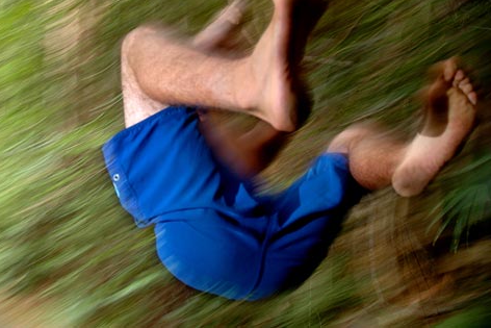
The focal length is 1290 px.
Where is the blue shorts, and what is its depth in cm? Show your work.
Position in the image: (226, 209)
Edge pixels: (105, 159), (326, 249)
Span in the image = sqrt((326 - 105)^2 + (249 - 159)^2) = 239 px
Physical span: about 39.0 cm
Depth = focal length * physical span / span in the image = 1290 * 39.0 / 239 = 210.5 cm
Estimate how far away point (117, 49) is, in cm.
215.0
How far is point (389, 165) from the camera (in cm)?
209.6
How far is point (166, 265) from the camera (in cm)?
211.7
